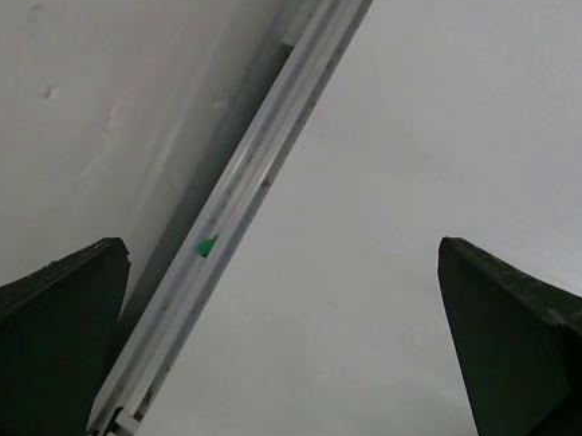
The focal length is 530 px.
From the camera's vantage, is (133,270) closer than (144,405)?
No

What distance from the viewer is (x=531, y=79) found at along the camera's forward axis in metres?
0.41

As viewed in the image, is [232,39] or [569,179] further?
[232,39]

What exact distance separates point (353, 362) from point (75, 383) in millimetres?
294

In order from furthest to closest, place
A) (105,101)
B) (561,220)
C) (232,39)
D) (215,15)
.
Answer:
(232,39), (215,15), (561,220), (105,101)

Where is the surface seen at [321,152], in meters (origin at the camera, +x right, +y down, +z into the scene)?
(0.025, -0.055, 0.432)

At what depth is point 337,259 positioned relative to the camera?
1.345ft

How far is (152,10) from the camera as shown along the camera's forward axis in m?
0.35

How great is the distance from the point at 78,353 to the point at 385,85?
1.201 feet

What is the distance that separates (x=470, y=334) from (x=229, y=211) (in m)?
0.36

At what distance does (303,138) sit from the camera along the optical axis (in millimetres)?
438

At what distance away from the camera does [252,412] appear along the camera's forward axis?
398mm

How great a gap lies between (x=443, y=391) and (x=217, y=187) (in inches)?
10.22

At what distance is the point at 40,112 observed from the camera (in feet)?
0.99

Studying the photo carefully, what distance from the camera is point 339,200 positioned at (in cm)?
42.0

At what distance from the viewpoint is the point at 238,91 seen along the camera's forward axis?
1.706 ft

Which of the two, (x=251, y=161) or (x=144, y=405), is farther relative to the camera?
(x=251, y=161)

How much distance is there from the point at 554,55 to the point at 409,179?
15.4 cm

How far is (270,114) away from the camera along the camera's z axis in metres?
0.49

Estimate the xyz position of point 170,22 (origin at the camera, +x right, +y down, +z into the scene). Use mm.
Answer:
(-87, -142, 373)

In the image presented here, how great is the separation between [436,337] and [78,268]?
1.023ft

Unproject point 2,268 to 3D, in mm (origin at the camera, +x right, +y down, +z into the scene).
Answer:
(-181, 32, 331)

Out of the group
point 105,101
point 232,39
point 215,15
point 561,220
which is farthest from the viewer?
point 232,39
